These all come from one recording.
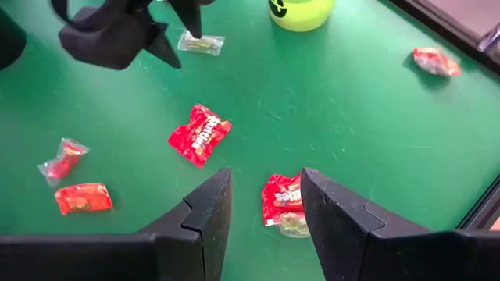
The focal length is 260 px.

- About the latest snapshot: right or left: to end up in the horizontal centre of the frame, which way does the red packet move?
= right
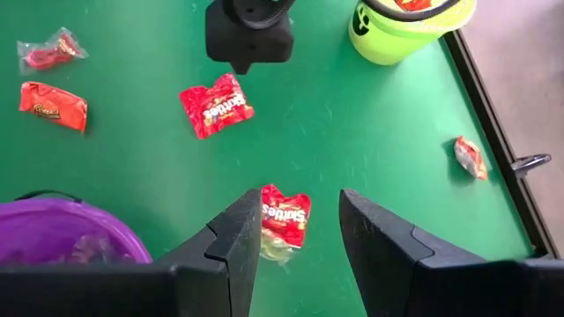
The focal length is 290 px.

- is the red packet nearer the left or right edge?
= left
